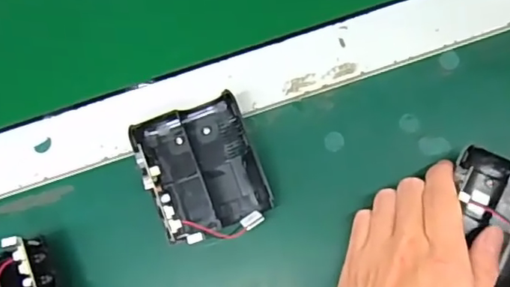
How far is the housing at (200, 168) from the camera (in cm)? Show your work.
Endpoints: (178, 111), (225, 238)
Actual span: about 8.4 cm
Apparent span = sqrt((225 - 178)^2 + (238 - 111)^2) = 135 px
Focal length: about 550 px
Depth = focal length * actual span / apparent span = 550 * 8.4 / 135 = 34.2 cm
